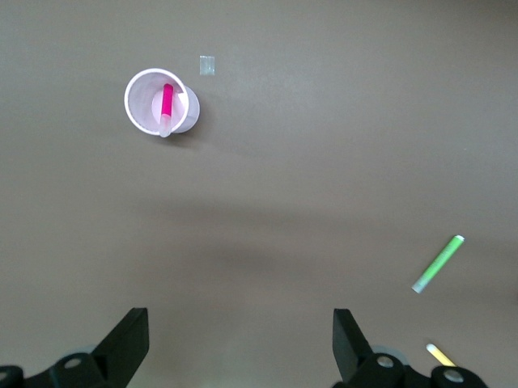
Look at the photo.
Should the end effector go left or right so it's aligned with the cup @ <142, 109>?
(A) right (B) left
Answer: B
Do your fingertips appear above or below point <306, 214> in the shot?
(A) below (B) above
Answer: A
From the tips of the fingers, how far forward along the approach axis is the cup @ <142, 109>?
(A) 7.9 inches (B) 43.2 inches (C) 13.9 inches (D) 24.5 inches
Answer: C
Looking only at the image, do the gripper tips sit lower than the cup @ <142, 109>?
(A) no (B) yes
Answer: B
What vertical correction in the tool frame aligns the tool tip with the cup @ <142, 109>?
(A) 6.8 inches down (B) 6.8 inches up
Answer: B
